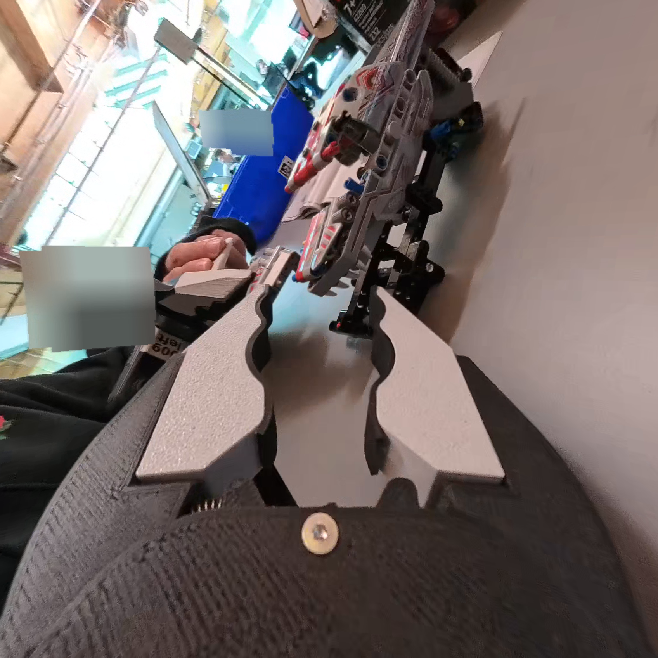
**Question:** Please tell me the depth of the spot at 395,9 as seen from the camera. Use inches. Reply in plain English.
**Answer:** 12in, roughly.

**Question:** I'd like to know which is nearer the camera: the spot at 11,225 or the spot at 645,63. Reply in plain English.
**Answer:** That's the spot at 645,63.

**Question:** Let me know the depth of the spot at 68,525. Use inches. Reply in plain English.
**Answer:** The camera is 2in from the spot at 68,525.

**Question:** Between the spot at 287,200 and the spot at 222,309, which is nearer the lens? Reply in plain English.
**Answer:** the spot at 222,309

